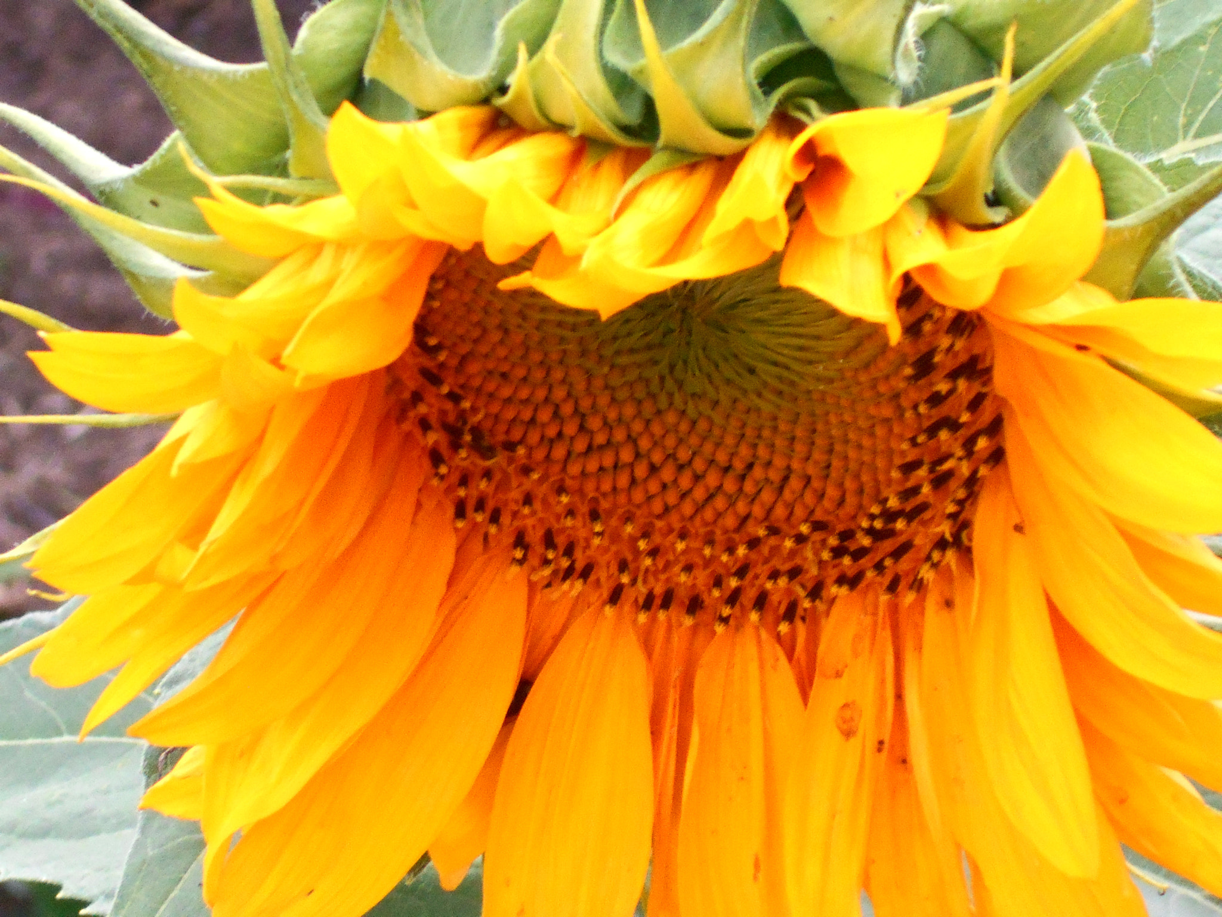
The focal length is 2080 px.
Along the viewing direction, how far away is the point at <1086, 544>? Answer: 0.362 m.
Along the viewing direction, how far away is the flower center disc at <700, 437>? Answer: 0.434 m.
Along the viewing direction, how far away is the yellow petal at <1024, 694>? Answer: 0.377 m.
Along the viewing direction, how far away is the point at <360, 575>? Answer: 0.413 m.
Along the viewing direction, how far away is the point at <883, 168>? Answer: 0.325 m.
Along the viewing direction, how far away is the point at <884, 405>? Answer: 0.412 m.
